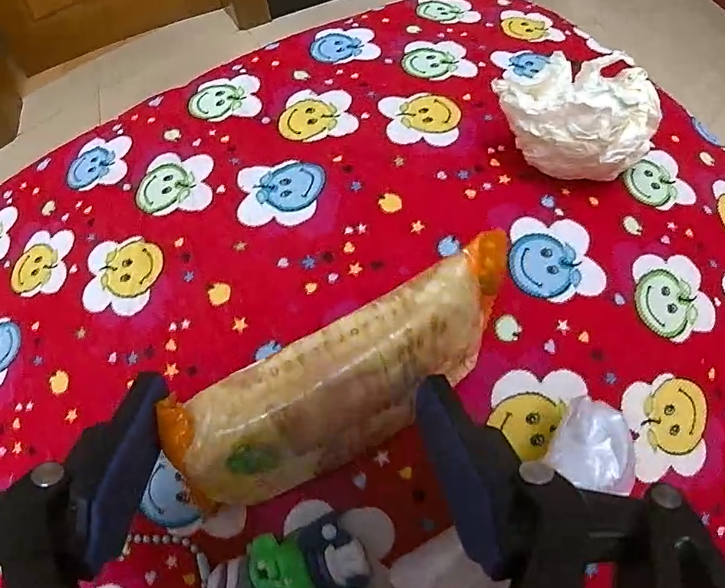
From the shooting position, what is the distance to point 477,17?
0.243 metres

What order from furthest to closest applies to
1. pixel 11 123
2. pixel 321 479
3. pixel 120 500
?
pixel 11 123
pixel 321 479
pixel 120 500

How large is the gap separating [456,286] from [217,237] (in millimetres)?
99

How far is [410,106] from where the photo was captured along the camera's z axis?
0.205 m

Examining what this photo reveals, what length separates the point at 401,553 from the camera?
12.0 cm

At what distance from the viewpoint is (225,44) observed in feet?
3.922

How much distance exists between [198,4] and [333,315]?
152.4 centimetres

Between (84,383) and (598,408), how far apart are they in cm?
16.5

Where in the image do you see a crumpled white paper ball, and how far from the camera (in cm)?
(581, 120), 14.0 cm

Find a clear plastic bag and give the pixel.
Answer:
(592, 454)

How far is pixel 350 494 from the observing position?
128mm

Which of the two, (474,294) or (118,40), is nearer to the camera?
(474,294)

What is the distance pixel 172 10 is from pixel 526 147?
152.9 centimetres

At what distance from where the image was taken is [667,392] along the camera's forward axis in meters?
0.134

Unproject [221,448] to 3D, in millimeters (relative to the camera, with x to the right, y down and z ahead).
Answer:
(-31, 35, 99)

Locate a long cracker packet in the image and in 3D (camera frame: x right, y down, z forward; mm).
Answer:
(335, 389), at (-6, 22, 108)

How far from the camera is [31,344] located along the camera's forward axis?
15.6 centimetres

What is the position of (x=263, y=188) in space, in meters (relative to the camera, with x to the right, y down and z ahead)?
(-0.040, -0.043, 0.185)

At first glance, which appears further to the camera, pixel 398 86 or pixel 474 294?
pixel 398 86

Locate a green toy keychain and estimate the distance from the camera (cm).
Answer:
[289,576], 10.5 cm

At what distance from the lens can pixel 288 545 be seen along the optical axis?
114 millimetres

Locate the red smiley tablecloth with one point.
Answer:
[228,182]
